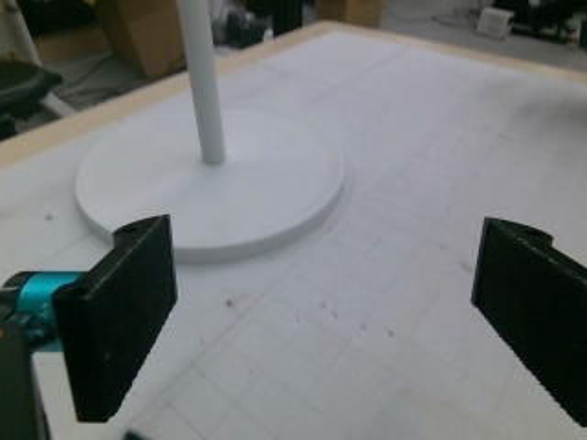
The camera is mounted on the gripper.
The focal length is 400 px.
which farther the tall thin pole at (x=202, y=83) vs the spot at pixel (x=426, y=323) - The tall thin pole at (x=202, y=83)
Euclidean distance the spot at pixel (x=199, y=39) to the tall thin pole at (x=202, y=83) - 28 mm
which farther the spot at pixel (x=199, y=39) vs the spot at pixel (x=375, y=389) - The spot at pixel (x=199, y=39)
the spot at pixel (x=509, y=37) camera distance - 2844 mm
viewer distance to the spot at pixel (x=441, y=70) - 502 mm
depth of the spot at pixel (x=87, y=407) - 68 mm
the spot at pixel (x=79, y=83) depth - 2061 mm
